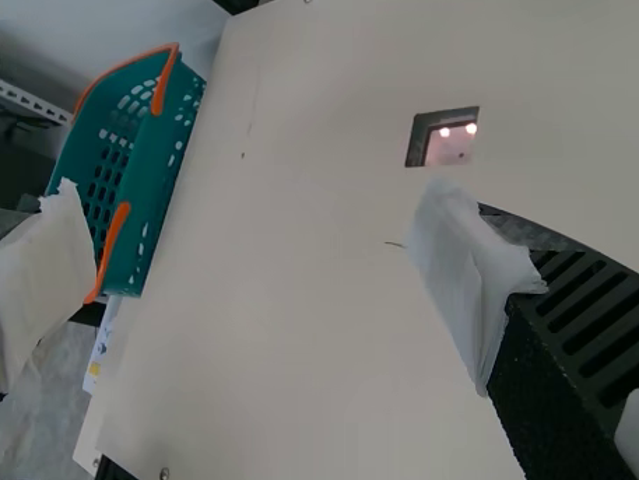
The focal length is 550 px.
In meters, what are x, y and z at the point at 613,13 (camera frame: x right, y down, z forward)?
(0.210, -0.163, 0.397)

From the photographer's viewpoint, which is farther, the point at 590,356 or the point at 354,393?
the point at 354,393

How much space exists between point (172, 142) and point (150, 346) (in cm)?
26.9

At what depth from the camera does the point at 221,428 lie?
0.532m

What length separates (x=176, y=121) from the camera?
2.388 ft

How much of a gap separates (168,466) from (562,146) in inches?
18.74

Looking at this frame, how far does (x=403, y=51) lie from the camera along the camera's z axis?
1.707 feet

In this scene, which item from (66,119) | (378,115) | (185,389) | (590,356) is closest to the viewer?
(590,356)

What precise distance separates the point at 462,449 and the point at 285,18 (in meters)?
0.519

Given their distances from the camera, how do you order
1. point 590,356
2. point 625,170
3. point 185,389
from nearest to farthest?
point 590,356
point 625,170
point 185,389

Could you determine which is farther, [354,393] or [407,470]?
[354,393]

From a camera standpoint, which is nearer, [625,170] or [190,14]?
[625,170]

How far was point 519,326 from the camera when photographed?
0.081 meters

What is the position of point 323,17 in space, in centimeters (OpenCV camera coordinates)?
(0.4, -25.2, 61.5)

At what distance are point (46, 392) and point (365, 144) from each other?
2.209 m

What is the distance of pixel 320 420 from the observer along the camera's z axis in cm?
46.1

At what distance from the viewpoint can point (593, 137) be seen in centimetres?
38.2

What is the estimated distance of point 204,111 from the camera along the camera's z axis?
0.727 meters

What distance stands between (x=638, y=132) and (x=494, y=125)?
0.334 feet

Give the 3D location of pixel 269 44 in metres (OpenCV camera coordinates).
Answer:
(-0.063, -0.243, 0.670)

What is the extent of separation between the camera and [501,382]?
0.089 metres

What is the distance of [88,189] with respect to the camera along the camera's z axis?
0.872 m

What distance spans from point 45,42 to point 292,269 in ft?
2.688
